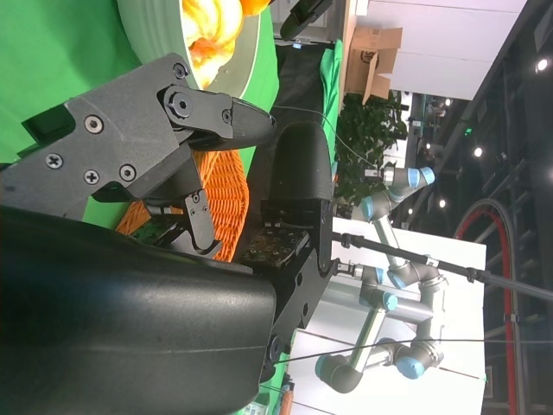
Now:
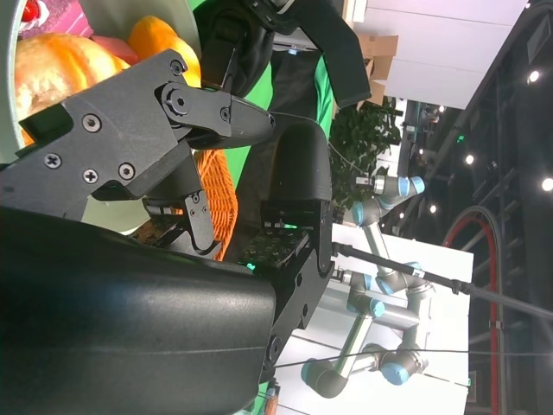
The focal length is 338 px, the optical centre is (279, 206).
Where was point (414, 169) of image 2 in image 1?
[422, 164]
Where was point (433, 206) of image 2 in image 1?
[442, 200]
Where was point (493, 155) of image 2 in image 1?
[502, 146]
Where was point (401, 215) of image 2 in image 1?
[410, 211]
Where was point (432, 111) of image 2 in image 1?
[438, 105]
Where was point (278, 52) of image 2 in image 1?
[283, 46]
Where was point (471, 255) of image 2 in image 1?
[484, 246]
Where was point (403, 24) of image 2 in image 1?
[408, 16]
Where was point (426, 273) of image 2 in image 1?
[440, 262]
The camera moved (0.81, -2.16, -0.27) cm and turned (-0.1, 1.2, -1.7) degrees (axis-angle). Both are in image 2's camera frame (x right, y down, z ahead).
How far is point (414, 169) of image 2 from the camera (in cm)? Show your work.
Same point in image 1: (422, 164)
Lens distortion: small
With the camera's turn undone = (422, 164) rotated by (0.1, -1.2, 1.7) degrees = (415, 168)
Parallax in x = 415 - 414 = 1 px, too small to triangulate
Estimated depth ≈ 569.9 cm
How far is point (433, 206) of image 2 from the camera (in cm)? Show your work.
Same point in image 1: (442, 200)
Lens distortion: small
With the camera's turn undone = (442, 200) rotated by (0.1, -1.2, 1.7) degrees = (433, 204)
Parallax in y = 204 - 206 = -2 px, too small to triangulate
Estimated depth ≈ 564.3 cm
